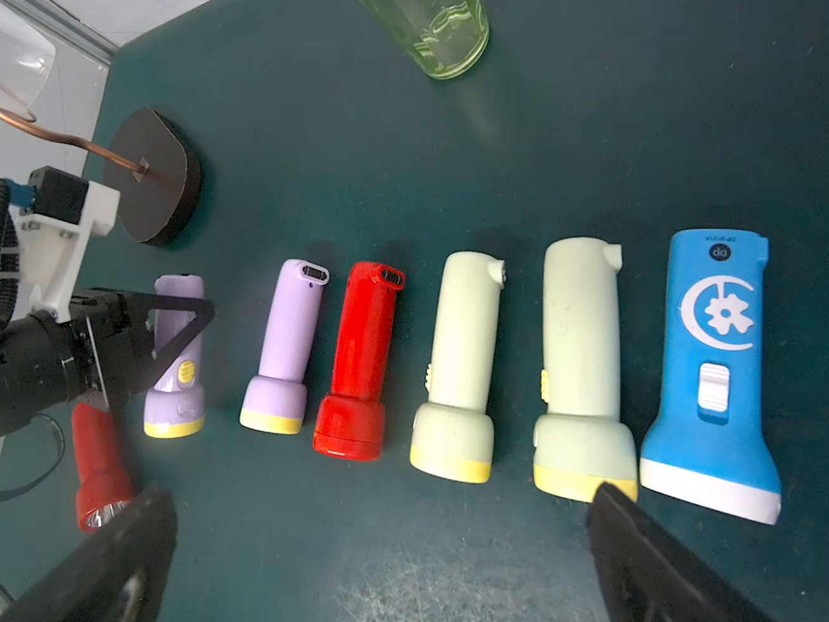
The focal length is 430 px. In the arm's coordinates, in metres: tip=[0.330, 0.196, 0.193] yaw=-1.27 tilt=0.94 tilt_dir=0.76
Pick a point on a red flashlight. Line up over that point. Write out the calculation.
Red flashlight: at (349, 432)
Going straight down, the gripper lands at: (527, 472)
Gap right in the image ≈ -0.105 m
Gap up in the image ≈ 0.018 m
Image right, in the arm's axes = (cos(yaw), sin(yaw)) = (cos(-1.27), sin(-1.27)) = (0.296, -0.955)
Image up, in the arm's axes = (-sin(yaw), cos(yaw)) = (0.955, 0.296)
Move = gap right × image right + gap up × image up = -0.105 × (0.296, -0.955) + 0.018 × (0.955, 0.296) = (-0.014, 0.106) m
Goal = tip + move = (0.330, 0.196) + (-0.014, 0.106) = (0.316, 0.302) m
Distance to move = √((-0.014)² + 0.106²) = 0.107 m
Already lined up (within 0.02 m)? 0.107 ≥ 0.02, so no
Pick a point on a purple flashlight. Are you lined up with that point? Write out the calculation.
Purple flashlight: at (273, 406)
Going straight down, the gripper lands at: (527, 472)
Gap right in the image ≈ -0.175 m
Gap up in the image ≈ 0.034 m
Image right, in the arm's axes = (cos(yaw), sin(yaw)) = (cos(-1.27), sin(-1.27)) = (0.296, -0.955)
Image up, in the arm's axes = (-sin(yaw), cos(yaw)) = (0.955, 0.296)
Move = gap right × image right + gap up × image up = -0.175 × (0.296, -0.955) + 0.034 × (0.955, 0.296) = (-0.019, 0.177) m
Goal = tip + move = (0.330, 0.196) + (-0.019, 0.177) = (0.311, 0.373) m
Distance to move = √((-0.019)² + 0.177²) = 0.178 m
Lined up (within 0.02 m)? 0.178 ≥ 0.02, so no
